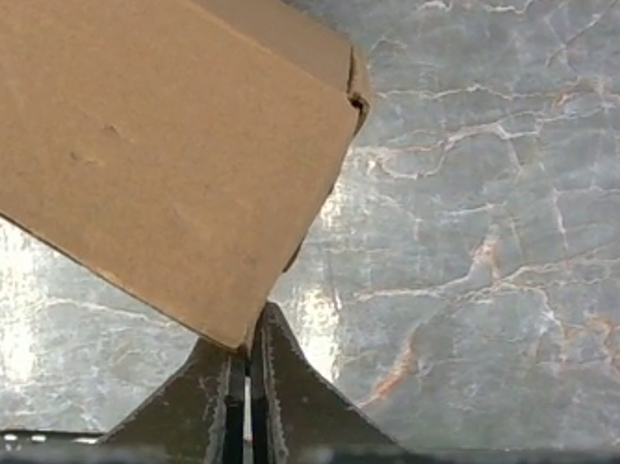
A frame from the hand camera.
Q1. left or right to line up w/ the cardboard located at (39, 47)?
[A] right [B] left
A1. B

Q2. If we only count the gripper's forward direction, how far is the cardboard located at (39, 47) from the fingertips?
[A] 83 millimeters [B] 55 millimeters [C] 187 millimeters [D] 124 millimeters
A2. B

